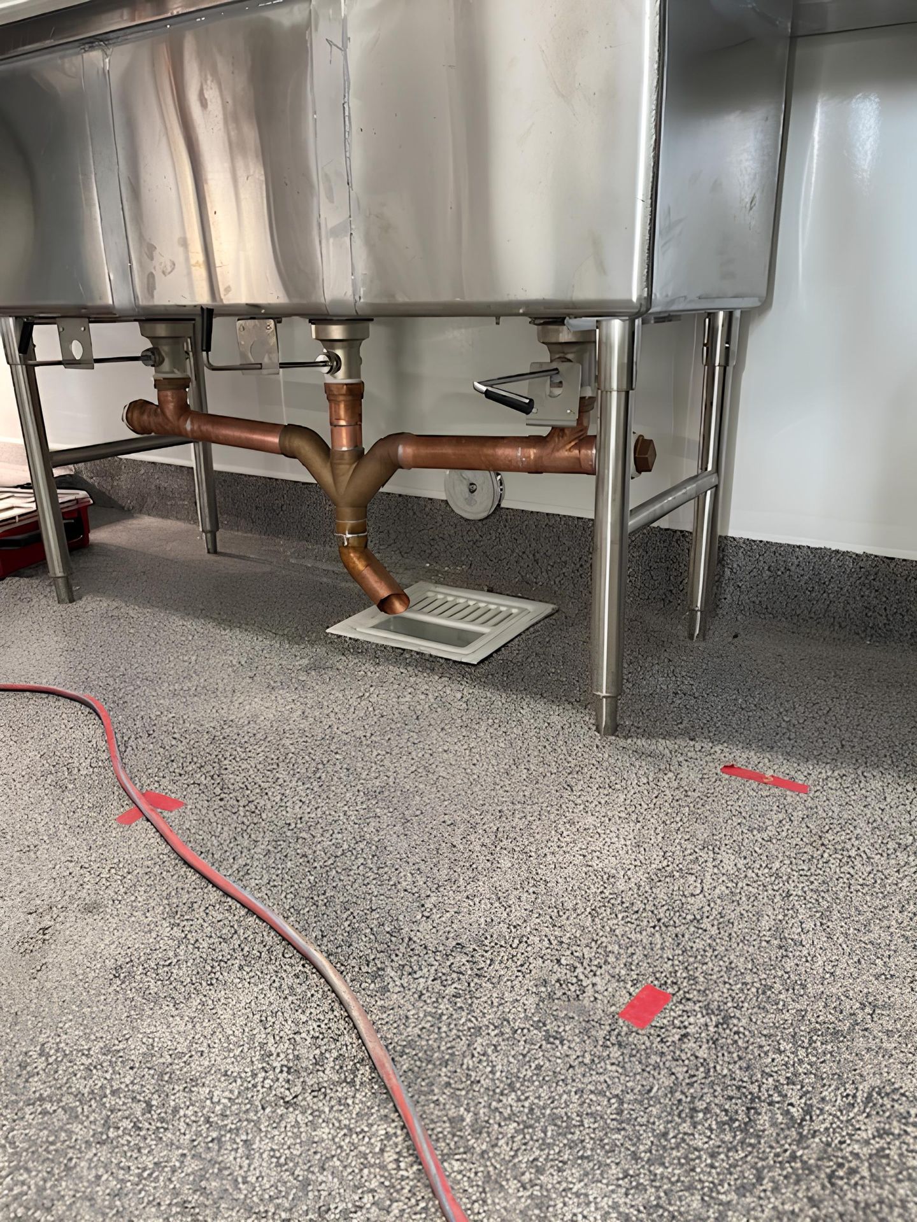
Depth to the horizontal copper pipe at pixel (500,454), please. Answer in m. That's 1.9 meters.
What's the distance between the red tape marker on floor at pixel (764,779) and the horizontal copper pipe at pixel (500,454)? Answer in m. Roughly 0.6 meters.
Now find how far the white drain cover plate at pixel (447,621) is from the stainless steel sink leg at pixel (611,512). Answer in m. Just about 0.6 meters.
